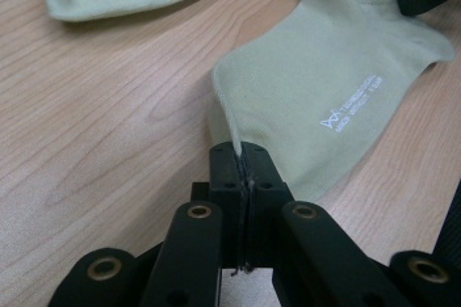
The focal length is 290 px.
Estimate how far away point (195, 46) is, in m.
0.141
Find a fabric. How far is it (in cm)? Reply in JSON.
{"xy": [62, 12], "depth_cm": 12.8}
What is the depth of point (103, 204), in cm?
10.2
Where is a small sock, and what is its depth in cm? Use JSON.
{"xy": [311, 84], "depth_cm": 13.6}
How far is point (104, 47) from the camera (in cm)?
13.0
